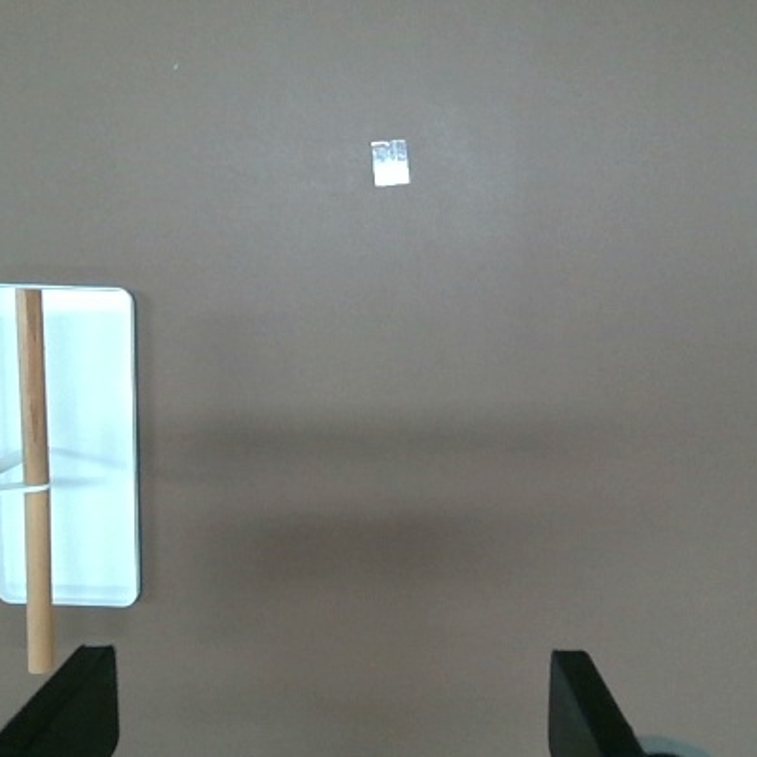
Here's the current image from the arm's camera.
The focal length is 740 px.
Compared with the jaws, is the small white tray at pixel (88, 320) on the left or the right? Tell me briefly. Looks like left.
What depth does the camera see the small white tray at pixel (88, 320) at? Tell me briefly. Depth: 20.6 in.
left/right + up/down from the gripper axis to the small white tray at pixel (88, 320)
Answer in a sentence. Move 7.9 in to the left and 3.1 in up.
